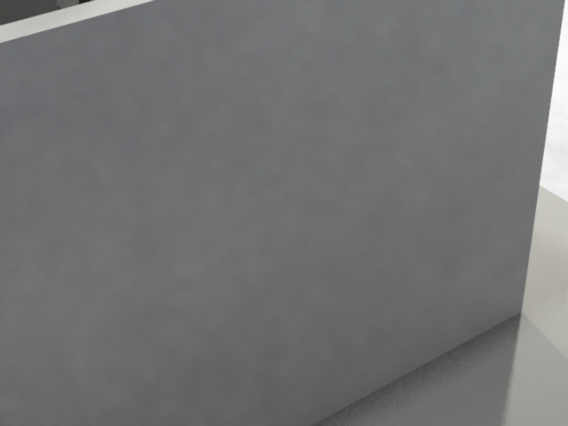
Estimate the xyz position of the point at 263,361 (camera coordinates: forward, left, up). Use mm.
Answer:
(416, 9, -62)

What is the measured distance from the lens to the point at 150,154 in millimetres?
333

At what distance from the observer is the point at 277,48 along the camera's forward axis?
1.127ft

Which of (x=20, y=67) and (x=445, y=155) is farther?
(x=445, y=155)

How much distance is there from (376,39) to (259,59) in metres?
0.052

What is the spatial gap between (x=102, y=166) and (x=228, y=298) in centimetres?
8.7

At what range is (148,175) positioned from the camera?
33.6 centimetres

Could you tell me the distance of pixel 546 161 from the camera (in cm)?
221.9

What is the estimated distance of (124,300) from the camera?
0.356 metres

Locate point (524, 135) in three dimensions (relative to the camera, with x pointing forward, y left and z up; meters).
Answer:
(0.450, -0.108, 0.035)

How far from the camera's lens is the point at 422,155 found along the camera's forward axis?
1.361 feet

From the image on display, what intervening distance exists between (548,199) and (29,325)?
365 millimetres

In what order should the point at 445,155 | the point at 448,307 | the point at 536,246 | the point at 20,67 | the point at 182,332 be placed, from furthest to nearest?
the point at 536,246, the point at 448,307, the point at 445,155, the point at 182,332, the point at 20,67

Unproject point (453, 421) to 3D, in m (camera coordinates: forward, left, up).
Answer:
(0.457, -0.078, -0.095)

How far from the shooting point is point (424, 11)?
0.377 metres

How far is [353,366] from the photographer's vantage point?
45.5 centimetres

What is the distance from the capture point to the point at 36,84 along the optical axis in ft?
0.973

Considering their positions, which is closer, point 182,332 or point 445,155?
point 182,332

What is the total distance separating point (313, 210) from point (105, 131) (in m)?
0.104

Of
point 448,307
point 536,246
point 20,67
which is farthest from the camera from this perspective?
point 536,246

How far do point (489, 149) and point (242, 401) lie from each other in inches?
6.02

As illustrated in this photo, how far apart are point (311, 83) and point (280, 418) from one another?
159 millimetres
